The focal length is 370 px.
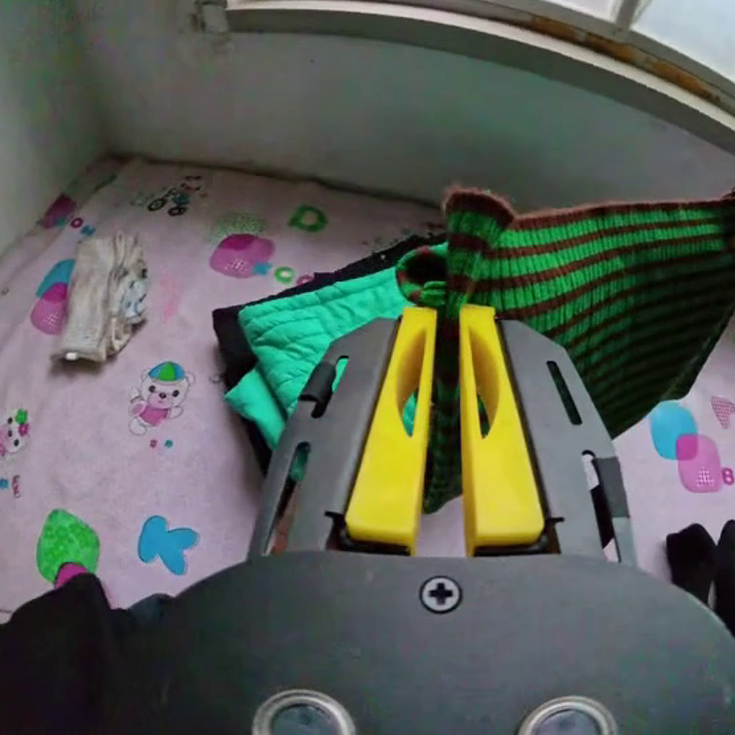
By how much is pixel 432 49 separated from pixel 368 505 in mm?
622

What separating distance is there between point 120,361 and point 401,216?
558 millimetres

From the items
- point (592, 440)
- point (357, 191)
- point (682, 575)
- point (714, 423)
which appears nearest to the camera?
point (592, 440)

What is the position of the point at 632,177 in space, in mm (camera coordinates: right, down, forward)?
(471, -333, 497)

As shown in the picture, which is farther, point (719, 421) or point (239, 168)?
point (239, 168)

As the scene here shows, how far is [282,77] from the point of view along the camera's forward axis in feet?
1.729

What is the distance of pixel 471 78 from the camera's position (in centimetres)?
45.2

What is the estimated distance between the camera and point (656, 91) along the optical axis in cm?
34.3

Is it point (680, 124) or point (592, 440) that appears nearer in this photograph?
point (592, 440)

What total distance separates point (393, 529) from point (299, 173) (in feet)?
2.600

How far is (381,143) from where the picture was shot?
1.988 feet

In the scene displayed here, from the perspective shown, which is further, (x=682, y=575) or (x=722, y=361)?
(x=722, y=361)

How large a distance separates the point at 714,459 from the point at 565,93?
26.04 inches

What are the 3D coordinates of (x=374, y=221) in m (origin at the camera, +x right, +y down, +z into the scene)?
(0.009, -0.276, 0.674)

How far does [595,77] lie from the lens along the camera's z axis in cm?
36.6

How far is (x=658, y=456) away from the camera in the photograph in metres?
0.451

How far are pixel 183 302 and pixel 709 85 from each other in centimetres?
105.3

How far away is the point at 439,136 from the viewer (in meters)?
0.561

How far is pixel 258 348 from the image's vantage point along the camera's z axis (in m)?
0.403

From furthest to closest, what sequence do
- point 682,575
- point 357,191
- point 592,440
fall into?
point 357,191 → point 682,575 → point 592,440

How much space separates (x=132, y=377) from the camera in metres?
0.502

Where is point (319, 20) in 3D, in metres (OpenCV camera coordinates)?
(-0.100, -0.523, 0.415)
